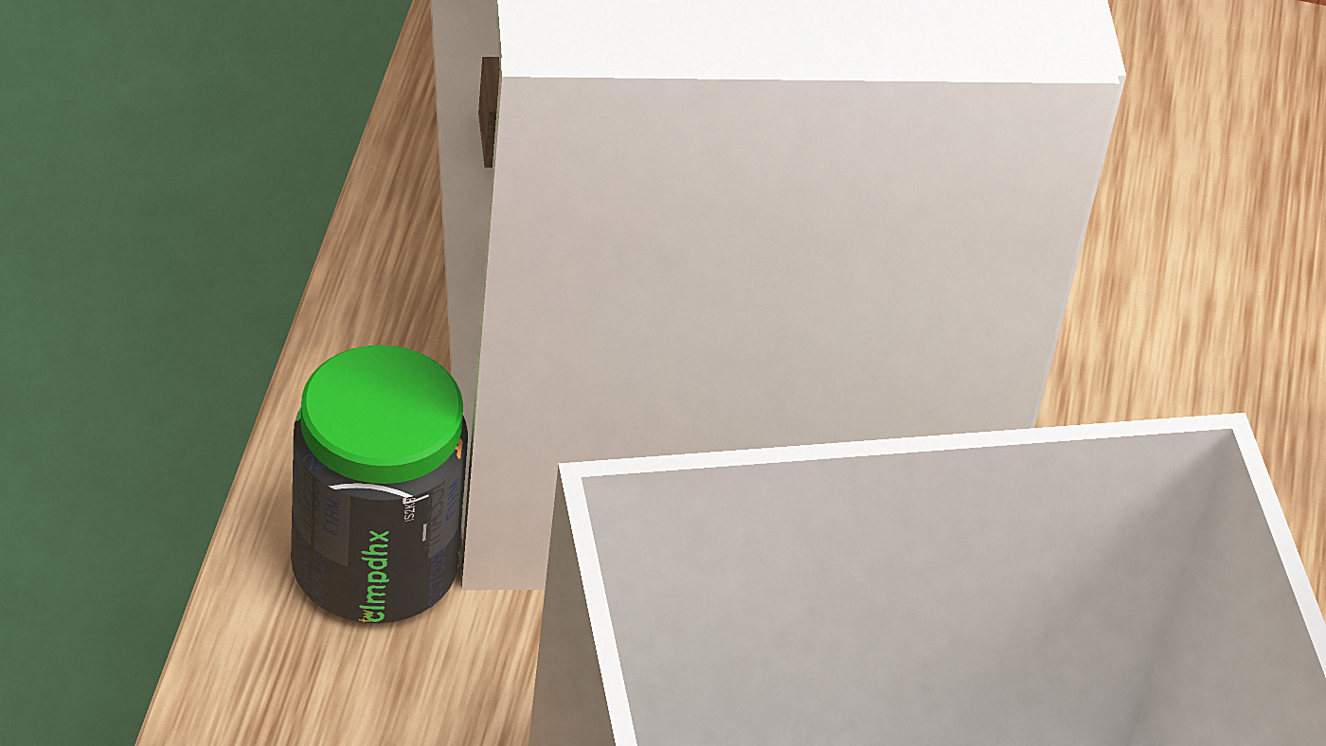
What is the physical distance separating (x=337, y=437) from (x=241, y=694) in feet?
0.404

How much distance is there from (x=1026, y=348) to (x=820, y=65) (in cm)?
17.8

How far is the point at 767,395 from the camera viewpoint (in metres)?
1.406

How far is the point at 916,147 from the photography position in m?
1.307

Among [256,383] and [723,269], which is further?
[256,383]

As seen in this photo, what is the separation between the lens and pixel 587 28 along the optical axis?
1.285m

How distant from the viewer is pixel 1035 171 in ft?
4.337

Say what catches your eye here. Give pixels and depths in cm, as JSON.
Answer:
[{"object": "jar", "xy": [378, 484], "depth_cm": 140.0}]

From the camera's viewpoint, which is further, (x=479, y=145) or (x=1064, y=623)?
(x=479, y=145)

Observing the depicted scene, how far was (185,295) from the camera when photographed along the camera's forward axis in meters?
2.483

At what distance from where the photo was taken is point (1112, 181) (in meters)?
1.691

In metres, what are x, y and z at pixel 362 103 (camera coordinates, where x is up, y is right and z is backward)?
(0.205, -0.228, -2.633)

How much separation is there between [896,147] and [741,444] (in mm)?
176

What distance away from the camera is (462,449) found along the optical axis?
1.421 metres

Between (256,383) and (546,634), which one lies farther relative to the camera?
(256,383)

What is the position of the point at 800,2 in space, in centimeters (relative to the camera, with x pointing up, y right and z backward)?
(14.0, 5.2, -130.6)

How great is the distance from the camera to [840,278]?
1358 millimetres

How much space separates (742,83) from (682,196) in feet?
0.200
